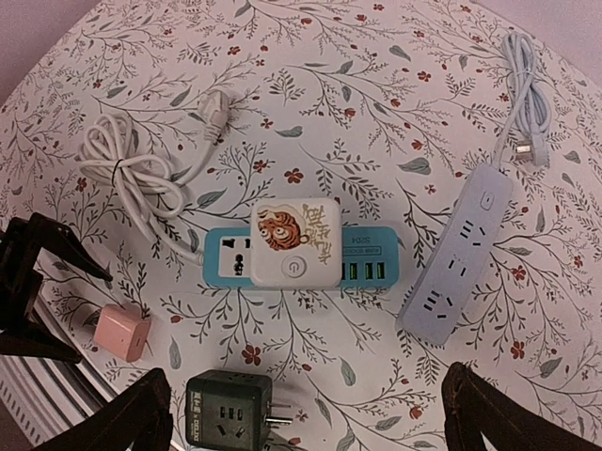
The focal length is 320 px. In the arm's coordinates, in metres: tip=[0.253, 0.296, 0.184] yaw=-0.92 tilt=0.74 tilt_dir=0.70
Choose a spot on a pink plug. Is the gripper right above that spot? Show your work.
Pink plug: at (122, 333)
Where the gripper would land: (317, 346)
Offset right in the picture ≈ -0.170 m
Offset up in the picture ≈ 0.006 m
Picture right, in the arm's axes = (cos(yaw), sin(yaw)) = (cos(-0.92), sin(-0.92)) = (0.606, -0.796)
Picture up, in the arm's axes = (-sin(yaw), cos(yaw)) = (0.796, 0.606)
Move = offset right × picture right + offset up × picture up = -0.170 × (0.606, -0.796) + 0.006 × (0.796, 0.606) = (-0.098, 0.139) m
Goal = tip + move = (0.253, 0.296) + (-0.098, 0.139) = (0.155, 0.435) m
Length of the move = √((-0.098)² + 0.139²) = 0.170 m
Lined up (within 0.02 m)? 0.170 ≥ 0.02, so no
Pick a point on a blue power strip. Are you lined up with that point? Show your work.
Blue power strip: at (371, 253)
Where the gripper would land: (317, 346)
Offset right in the picture ≈ 0.046 m
Offset up in the picture ≈ 0.073 m
Picture right, in the arm's axes = (cos(yaw), sin(yaw)) = (cos(-0.92), sin(-0.92)) = (0.606, -0.796)
Picture up, in the arm's axes = (-sin(yaw), cos(yaw)) = (0.796, 0.606)
Move = offset right × picture right + offset up × picture up = 0.046 × (0.606, -0.796) + 0.073 × (0.796, 0.606) = (0.086, 0.008) m
Goal = tip + move = (0.253, 0.296) + (0.086, 0.008) = (0.339, 0.304) m
Length of the move = √(0.086² + 0.008²) = 0.086 m
Lined up (within 0.02 m)? 0.086 ≥ 0.02, so no
